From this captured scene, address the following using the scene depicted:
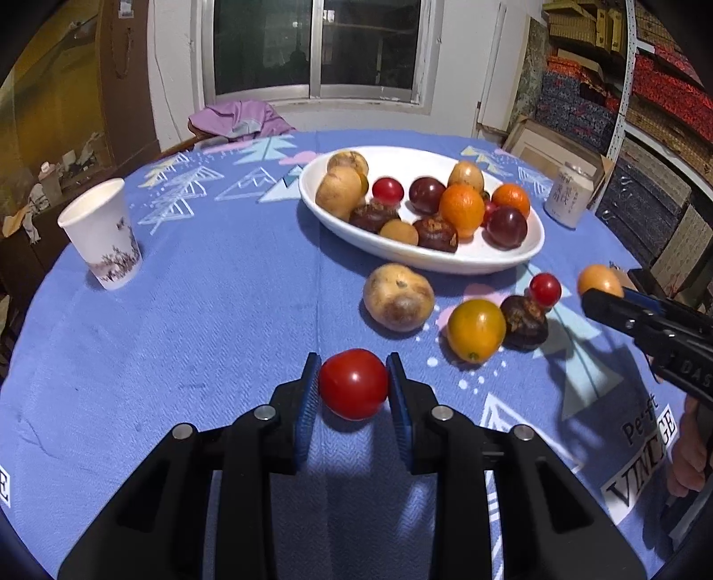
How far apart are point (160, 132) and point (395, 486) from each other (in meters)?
1.527

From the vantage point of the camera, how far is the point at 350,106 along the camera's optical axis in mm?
1103

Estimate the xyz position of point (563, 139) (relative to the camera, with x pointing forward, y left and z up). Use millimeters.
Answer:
(859, -1016, 741)

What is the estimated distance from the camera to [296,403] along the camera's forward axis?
0.087 metres

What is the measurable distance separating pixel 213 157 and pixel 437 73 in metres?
1.249

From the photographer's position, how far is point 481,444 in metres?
0.062

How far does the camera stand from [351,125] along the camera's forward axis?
3.837ft

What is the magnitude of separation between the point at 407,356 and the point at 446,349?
27 mm

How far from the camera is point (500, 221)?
217mm

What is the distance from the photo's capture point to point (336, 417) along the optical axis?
0.133 meters

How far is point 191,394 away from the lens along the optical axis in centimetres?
13.2

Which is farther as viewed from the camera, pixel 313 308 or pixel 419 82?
pixel 419 82

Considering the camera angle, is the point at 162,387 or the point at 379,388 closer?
the point at 379,388

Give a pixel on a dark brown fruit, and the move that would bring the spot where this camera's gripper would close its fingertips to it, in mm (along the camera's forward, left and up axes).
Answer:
[525, 321], offset (25, -115, 16)

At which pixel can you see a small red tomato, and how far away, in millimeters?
(545, 289), 180 millimeters

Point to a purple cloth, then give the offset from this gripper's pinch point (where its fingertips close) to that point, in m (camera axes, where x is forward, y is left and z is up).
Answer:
(239, 118), offset (0.673, 0.419, 0.684)

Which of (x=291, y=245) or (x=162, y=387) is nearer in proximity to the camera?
(x=162, y=387)

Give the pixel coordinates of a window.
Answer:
(317, 45)

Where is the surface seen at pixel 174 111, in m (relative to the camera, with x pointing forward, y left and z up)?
(0.871, 0.837, 0.860)

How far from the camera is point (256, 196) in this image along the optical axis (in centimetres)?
29.1

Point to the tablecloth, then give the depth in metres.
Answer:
(201,357), 0.149 metres

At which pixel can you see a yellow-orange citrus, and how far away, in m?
[476,329], 0.140 m

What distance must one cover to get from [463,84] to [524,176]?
108.6 cm
